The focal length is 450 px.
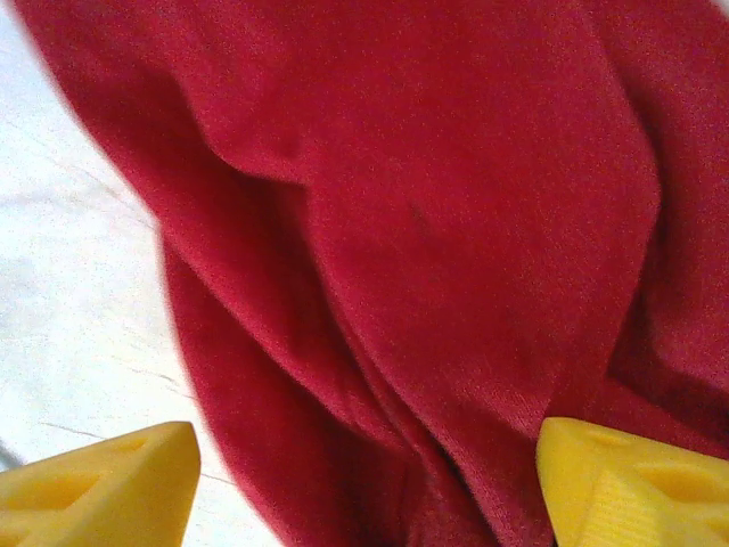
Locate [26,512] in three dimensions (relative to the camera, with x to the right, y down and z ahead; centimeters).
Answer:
(-4.6, 3.3, 6.2)

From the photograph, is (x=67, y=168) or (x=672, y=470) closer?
(x=672, y=470)

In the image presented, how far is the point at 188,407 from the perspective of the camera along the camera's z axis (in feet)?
0.692

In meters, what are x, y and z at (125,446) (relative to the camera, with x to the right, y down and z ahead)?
(-0.042, 0.031, 0.080)

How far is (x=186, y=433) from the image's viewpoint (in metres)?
0.089

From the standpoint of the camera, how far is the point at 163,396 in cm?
21.4

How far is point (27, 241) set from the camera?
23.7 cm

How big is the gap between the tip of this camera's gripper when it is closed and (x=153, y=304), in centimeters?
16.2

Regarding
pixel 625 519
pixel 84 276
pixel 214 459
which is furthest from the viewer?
pixel 84 276

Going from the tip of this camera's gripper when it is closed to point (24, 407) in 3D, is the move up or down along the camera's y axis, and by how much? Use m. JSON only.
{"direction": "down", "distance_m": 0.035}

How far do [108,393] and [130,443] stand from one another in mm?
166

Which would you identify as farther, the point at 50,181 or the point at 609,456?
the point at 50,181

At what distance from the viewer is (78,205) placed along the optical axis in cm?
23.0

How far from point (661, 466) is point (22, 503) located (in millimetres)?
98

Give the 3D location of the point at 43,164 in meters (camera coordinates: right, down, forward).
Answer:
(-0.168, -0.059, 0.236)

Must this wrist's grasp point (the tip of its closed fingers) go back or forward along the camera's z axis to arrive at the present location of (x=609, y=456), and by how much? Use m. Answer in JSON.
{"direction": "back", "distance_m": 0.021}

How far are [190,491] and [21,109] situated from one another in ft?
0.818

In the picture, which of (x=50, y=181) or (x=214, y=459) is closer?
(x=214, y=459)

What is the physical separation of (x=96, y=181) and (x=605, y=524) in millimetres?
250

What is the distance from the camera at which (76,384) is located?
0.743 ft

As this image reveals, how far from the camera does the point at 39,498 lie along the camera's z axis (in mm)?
69

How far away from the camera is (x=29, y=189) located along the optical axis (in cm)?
23.8

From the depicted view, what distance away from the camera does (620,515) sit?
6.5 cm

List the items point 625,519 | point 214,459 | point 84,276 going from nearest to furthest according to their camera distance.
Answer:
point 625,519 → point 214,459 → point 84,276

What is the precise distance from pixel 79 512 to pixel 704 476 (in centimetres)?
9.1

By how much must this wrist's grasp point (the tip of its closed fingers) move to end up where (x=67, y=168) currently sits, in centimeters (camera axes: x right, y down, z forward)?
(-15.4, -9.1, 13.9)
